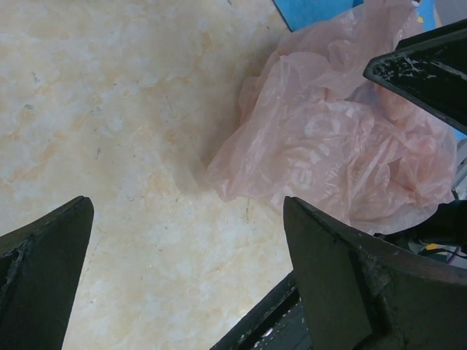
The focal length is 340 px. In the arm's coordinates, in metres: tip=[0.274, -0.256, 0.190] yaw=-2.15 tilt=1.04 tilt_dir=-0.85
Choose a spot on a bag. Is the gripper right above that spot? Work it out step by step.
Bag: at (327, 132)
Where the gripper would land: (108, 204)
Offset right in the picture ≈ 0.226 m
Offset up in the picture ≈ 0.077 m
Picture right, in the arm's axes = (cos(yaw), sin(yaw)) = (cos(-2.15), sin(-2.15)) = (-0.547, -0.837)
Picture up, in the arm's axes = (-sin(yaw), cos(yaw)) = (0.837, -0.547)
Move = offset right · picture right + offset up · picture up = 0.226 · (-0.547, -0.837) + 0.077 · (0.837, -0.547) = (-0.059, -0.231) m
Target = tip + move = (0.274, -0.256) + (-0.059, -0.231) = (0.215, -0.487) m
Distance to move = √((-0.059)² + (-0.231)²) = 0.238 m
Lined up (within 0.02 m)? 0.238 ≥ 0.02, so no
